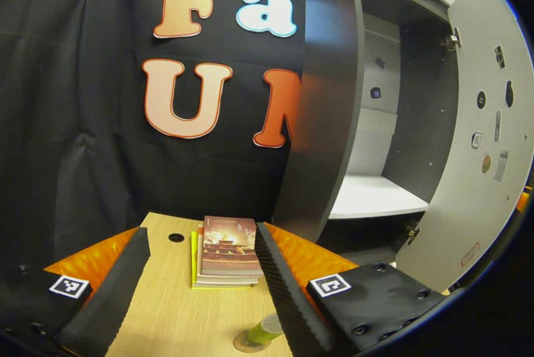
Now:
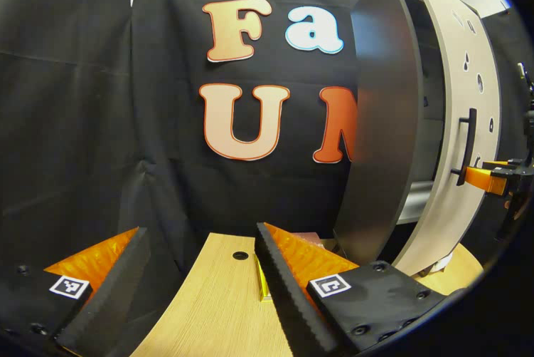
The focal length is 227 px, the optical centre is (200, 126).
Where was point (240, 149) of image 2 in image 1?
[179, 126]
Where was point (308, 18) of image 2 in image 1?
[263, 1]
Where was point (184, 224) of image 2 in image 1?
[126, 202]
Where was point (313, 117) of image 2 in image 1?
[256, 99]
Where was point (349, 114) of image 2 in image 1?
[293, 98]
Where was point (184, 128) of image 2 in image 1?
[127, 103]
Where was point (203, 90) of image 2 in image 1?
[146, 65]
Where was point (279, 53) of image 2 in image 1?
[227, 32]
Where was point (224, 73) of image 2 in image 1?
[168, 49]
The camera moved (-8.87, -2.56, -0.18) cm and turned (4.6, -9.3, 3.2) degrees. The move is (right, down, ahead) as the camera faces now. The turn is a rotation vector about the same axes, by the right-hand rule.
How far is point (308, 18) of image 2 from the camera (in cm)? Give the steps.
In image 1: (263, 1)
Lens distortion: too large to triangulate
Depth ≈ 71.6 cm
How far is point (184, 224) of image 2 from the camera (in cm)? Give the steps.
In image 1: (126, 202)
Lens distortion: too large to triangulate
Depth ≈ 93.1 cm
